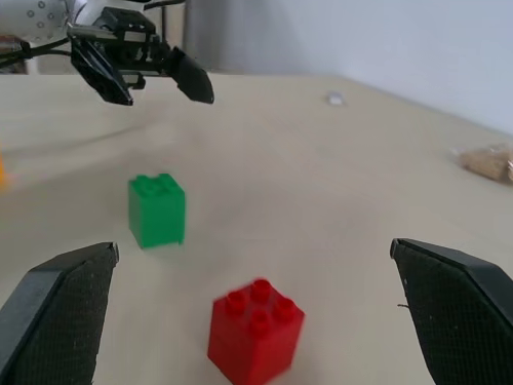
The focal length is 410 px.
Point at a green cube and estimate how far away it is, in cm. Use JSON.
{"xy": [158, 209], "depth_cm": 26.8}
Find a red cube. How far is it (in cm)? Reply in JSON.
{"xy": [254, 334], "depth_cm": 17.3}
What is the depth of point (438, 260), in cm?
8.3
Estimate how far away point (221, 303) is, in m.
0.189
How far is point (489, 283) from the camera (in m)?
0.071
